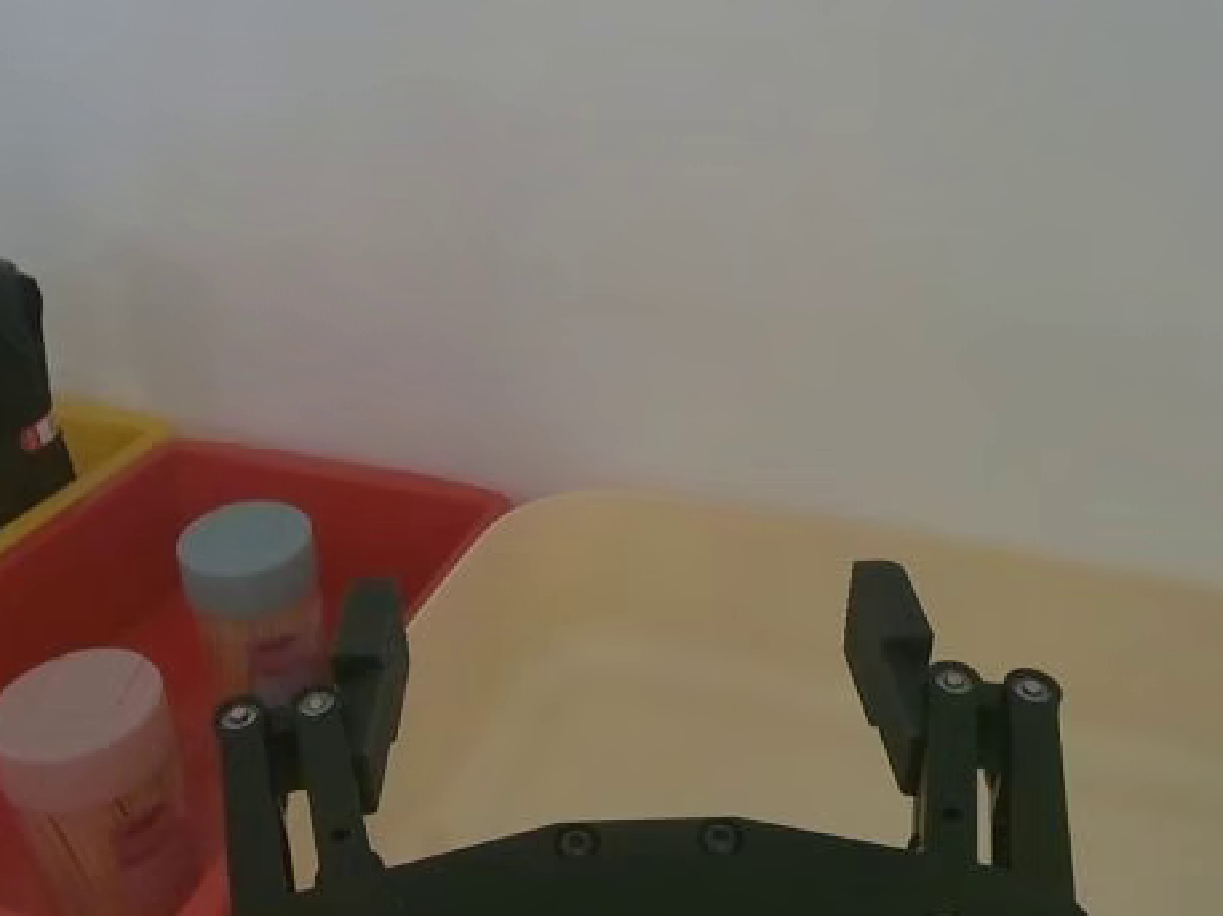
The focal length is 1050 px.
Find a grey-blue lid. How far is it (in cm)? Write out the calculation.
Position in the image: (244, 554)
Edges: (180, 560), (316, 560)
Span in pixels = 316 − 180 = 136 px
True span ≈ 4.8 cm
Depth = focal length × true span ÷ span in pixels = 1050 × 4.8 ÷ 136 = 37.1 cm
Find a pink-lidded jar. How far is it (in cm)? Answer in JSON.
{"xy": [84, 751], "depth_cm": 29.4}
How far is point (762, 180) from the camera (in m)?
0.377
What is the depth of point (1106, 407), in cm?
36.5
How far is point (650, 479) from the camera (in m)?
0.447
